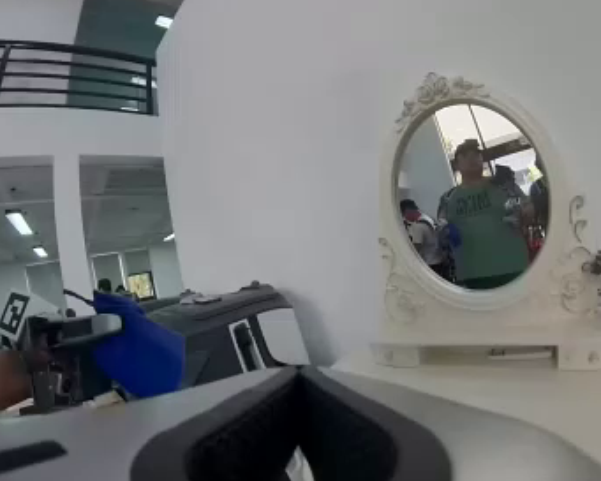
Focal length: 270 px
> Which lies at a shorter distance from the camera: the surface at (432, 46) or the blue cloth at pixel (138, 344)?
The blue cloth at pixel (138, 344) is the nearer one.
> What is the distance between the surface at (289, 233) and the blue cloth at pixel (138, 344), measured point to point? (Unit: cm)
It comes to 100.6 cm.
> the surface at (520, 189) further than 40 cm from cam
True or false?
true
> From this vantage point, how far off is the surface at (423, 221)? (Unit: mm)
816 mm, roughly.
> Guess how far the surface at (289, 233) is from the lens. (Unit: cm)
Its depth is about 124.9 cm.
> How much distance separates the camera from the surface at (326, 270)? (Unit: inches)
Estimated at 43.9 in.
